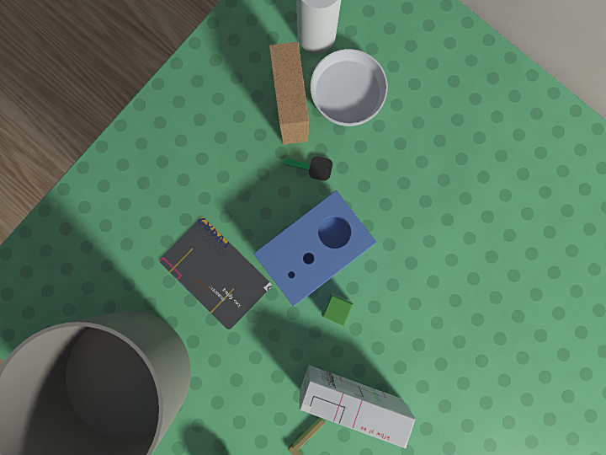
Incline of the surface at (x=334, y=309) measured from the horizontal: 0°
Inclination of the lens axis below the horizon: 87°
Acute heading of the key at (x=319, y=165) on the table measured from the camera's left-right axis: 12°
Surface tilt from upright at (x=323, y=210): 90°
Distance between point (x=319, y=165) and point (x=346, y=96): 0.065 meters
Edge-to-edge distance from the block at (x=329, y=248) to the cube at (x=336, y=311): 0.012 meters
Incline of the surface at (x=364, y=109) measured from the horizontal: 0°
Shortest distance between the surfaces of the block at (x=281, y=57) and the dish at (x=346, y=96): 0.007 meters
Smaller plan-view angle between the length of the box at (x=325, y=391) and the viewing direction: 70°
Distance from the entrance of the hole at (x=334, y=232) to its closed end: 0.011 meters
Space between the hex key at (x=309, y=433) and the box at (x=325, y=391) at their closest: 0.014 meters
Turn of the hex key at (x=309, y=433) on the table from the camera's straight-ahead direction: 47°
